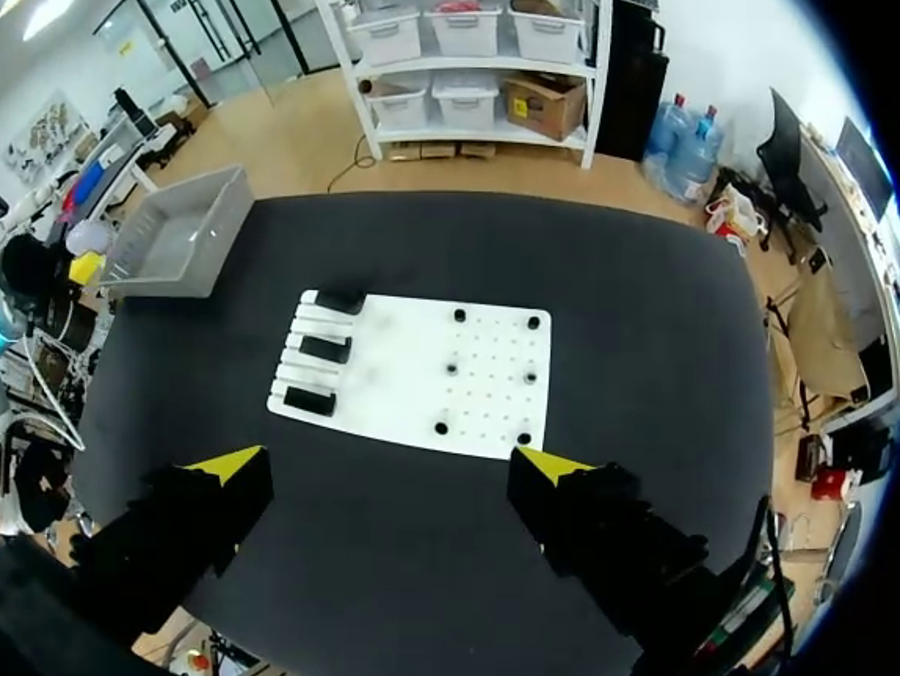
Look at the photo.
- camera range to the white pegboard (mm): 334
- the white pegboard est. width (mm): 158
